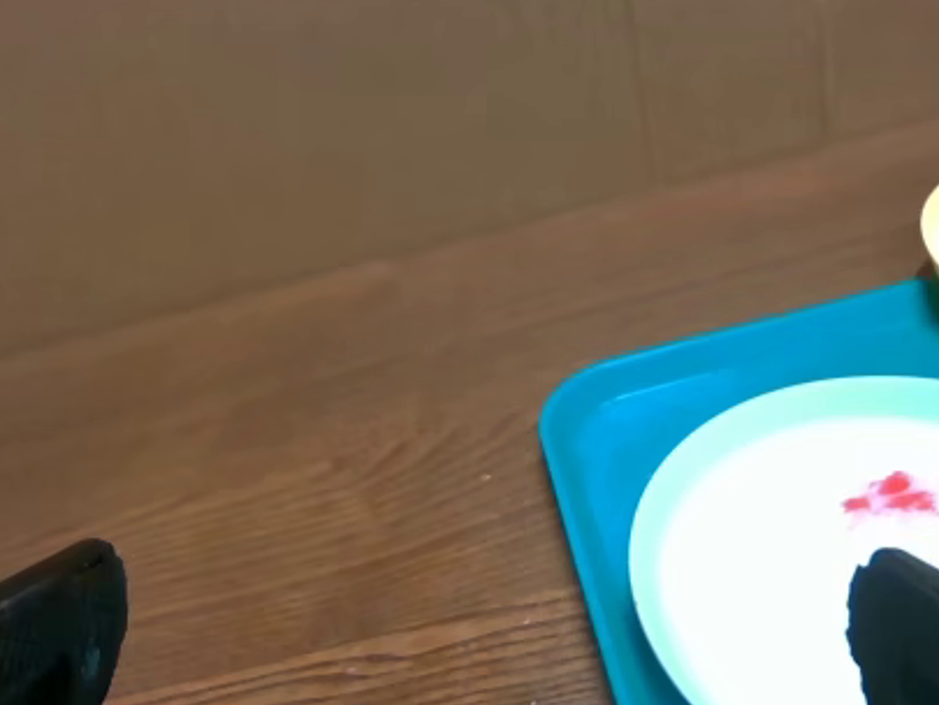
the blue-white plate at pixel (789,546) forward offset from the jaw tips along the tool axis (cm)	14.4
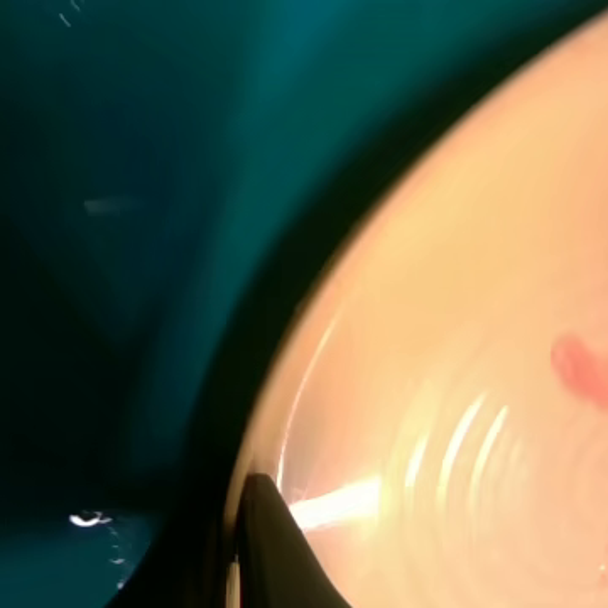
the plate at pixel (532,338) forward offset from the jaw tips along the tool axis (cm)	1.4
